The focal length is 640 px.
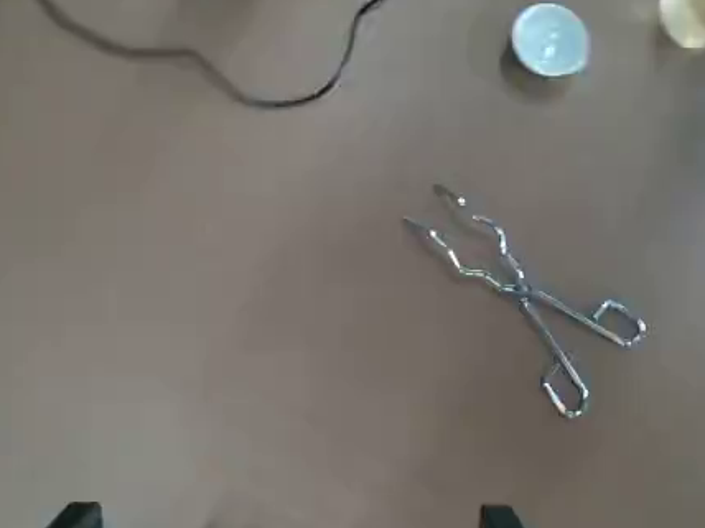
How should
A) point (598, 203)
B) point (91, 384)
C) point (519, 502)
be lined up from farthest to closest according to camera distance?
point (598, 203) > point (519, 502) > point (91, 384)

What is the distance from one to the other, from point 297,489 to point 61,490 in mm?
187

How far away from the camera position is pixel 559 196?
1.905ft

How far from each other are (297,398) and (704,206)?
0.412 meters

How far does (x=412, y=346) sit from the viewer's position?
1.780ft

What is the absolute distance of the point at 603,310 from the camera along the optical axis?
571mm

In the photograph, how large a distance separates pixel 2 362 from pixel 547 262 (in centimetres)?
46.3

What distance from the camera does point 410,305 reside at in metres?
0.547

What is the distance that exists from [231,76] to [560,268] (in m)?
0.331

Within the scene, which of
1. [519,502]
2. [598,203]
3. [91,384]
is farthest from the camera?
[598,203]

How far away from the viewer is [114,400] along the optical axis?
50.0 cm

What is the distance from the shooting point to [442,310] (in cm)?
55.1

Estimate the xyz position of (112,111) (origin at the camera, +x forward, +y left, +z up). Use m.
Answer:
(0.530, 0.198, 0.126)

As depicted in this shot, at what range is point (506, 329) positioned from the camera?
0.557 m

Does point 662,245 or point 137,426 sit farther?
point 662,245

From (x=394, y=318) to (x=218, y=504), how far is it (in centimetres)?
21.1

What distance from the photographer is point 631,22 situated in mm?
614

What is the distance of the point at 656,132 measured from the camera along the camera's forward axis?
60.3 cm

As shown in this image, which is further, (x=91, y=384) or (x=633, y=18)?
(x=633, y=18)

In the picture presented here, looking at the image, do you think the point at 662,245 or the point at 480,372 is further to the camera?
the point at 662,245

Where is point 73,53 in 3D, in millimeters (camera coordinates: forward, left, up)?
(531, 231, 174)

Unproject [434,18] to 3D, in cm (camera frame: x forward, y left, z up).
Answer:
(58.4, -7.2, 21.7)

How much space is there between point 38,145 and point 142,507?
0.305m
